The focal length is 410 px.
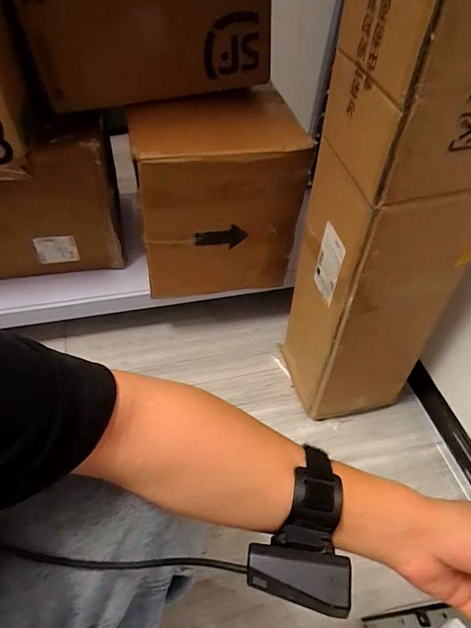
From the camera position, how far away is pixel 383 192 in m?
0.475

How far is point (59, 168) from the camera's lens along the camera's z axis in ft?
2.361

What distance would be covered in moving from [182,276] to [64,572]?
61.8cm

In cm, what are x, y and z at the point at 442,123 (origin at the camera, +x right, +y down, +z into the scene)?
(21.6, -19.9, 42.7)

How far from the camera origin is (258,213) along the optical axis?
2.532 ft

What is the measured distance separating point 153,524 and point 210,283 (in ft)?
2.016

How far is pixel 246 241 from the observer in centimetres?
83.3

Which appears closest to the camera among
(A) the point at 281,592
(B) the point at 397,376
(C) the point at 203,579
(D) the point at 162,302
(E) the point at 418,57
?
(A) the point at 281,592

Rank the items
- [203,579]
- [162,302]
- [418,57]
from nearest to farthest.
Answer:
[418,57]
[203,579]
[162,302]

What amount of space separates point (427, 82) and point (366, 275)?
0.249 metres

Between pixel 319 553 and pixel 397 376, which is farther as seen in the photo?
pixel 397 376

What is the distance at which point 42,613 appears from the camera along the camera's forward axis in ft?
1.035

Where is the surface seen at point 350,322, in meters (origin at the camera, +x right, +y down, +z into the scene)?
(0.186, 0.014, 0.664)

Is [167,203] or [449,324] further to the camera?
[449,324]

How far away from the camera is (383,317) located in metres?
0.663

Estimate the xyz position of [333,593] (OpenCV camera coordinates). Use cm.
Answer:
(6.3, 18.1, 26.5)

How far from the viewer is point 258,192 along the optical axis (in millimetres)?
736

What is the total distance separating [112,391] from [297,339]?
2.766 ft

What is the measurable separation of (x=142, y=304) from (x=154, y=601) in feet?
2.127

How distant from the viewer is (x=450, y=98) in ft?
1.336

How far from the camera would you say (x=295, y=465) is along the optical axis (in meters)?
0.304

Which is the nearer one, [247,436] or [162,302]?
[247,436]

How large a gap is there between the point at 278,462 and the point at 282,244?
0.609m
